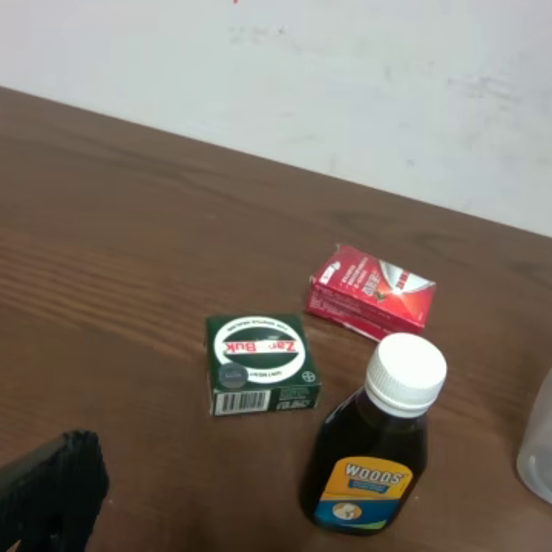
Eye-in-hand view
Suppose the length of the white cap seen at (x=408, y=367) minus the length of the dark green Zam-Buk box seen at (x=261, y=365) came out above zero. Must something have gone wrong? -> yes
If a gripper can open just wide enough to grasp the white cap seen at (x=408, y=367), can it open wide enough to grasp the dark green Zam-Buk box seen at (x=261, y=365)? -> no
